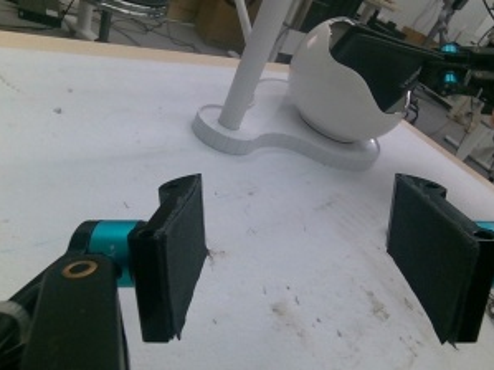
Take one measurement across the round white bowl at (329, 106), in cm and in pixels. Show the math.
Real size ≈ 12.3 cm
Opposite edges: (306, 36), (371, 139)
Size in pixels = √((371 - 306)² + (139 - 36)²) = 122 px
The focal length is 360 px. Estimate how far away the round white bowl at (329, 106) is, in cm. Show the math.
Distance from the camera = focal length × real size / size in pixels = 360 × 12.3 / 122 = 36.3 cm
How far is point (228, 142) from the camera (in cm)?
30.1
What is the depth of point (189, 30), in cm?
258.9
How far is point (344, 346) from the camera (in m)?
0.202
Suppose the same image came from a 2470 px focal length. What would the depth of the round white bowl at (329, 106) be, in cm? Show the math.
Distance from the camera = focal length × real size / size in pixels = 2470 × 12.3 / 122 = 249.0 cm
